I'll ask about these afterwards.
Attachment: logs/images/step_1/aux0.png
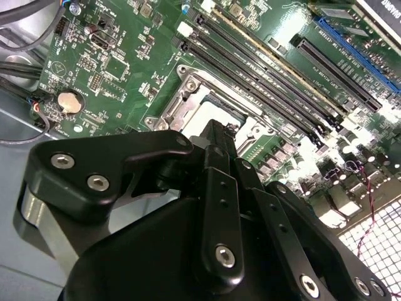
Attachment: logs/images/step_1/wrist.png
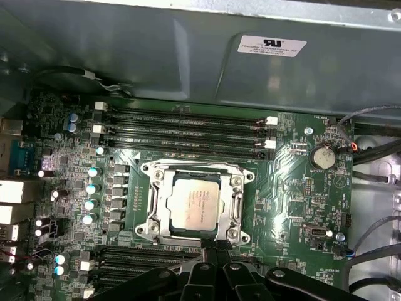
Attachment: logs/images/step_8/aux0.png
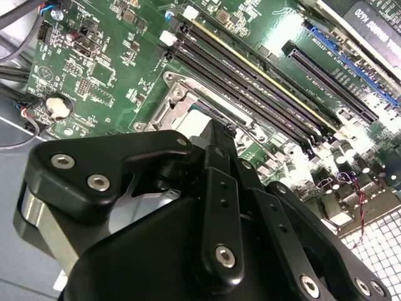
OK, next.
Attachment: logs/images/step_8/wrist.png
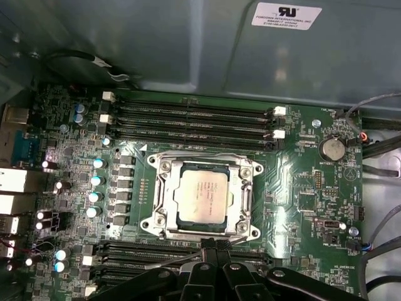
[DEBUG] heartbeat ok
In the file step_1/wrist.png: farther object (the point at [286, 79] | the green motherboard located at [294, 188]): the green motherboard located at [294, 188]
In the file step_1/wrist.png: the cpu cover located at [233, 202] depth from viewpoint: 218 millimeters
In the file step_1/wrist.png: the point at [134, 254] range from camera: 217 millimeters
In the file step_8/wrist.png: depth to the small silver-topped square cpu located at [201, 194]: 208 millimeters
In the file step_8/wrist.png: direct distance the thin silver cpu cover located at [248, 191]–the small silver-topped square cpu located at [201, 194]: 40 millimeters
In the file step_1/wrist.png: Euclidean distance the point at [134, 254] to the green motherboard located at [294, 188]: 156 millimeters
